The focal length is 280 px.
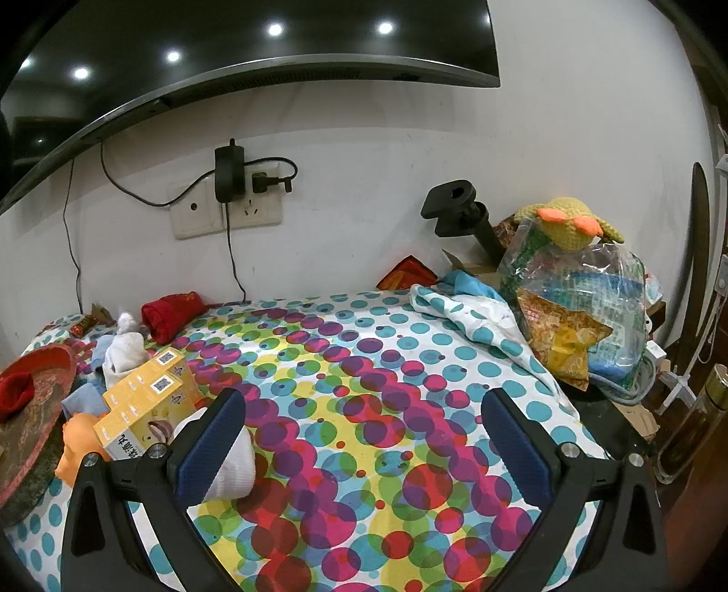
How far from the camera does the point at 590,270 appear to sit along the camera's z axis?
298 mm

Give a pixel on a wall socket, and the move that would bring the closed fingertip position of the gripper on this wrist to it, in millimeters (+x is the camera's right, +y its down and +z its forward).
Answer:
(253, 214), offset (-151, -167, 219)

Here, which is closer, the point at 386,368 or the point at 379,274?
the point at 386,368

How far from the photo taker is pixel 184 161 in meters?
0.296

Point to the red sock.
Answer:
[16,394]

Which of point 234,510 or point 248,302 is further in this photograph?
point 248,302

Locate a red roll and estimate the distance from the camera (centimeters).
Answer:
[171, 314], 30.9 centimeters

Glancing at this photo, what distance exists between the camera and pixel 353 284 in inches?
16.75

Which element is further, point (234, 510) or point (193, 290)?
point (193, 290)

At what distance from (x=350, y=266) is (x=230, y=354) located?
0.696ft

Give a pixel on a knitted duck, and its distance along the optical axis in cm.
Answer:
(571,223), 28.4 cm

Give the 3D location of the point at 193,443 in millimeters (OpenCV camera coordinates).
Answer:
(-52, 41, 67)

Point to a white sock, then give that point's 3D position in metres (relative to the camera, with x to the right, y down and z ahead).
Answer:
(235, 469), at (-0.074, 0.092, 0.130)

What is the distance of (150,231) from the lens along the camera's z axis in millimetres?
328

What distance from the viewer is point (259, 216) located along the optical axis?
35.2cm

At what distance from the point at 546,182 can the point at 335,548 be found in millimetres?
575

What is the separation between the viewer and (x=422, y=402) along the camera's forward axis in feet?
0.728

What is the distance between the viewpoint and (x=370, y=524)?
0.130 meters

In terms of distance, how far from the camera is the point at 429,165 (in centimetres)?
35.9

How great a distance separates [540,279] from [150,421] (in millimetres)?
445

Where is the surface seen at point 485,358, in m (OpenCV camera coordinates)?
(0.127, 0.051, 0.269)

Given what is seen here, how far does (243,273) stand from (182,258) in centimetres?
10.4

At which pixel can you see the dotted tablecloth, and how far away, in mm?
[364, 364], 273 mm
